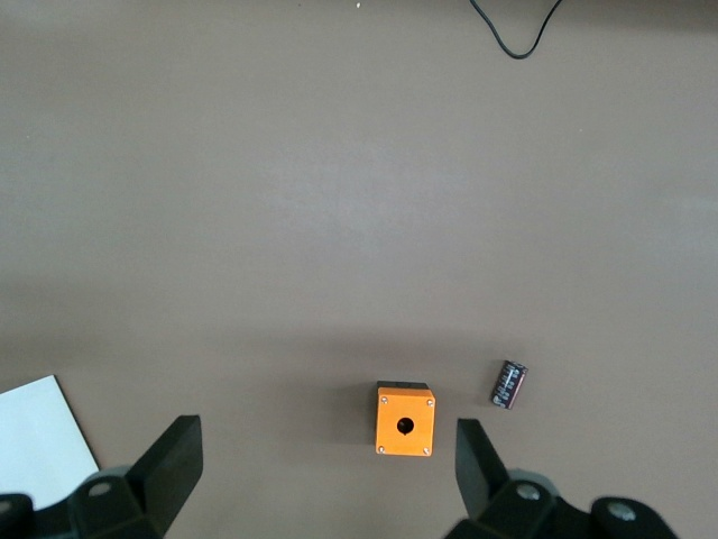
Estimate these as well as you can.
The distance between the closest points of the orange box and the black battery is 93 mm.
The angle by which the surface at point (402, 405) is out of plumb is 87°.
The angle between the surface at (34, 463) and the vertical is 0°.
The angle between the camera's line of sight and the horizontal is 87°.
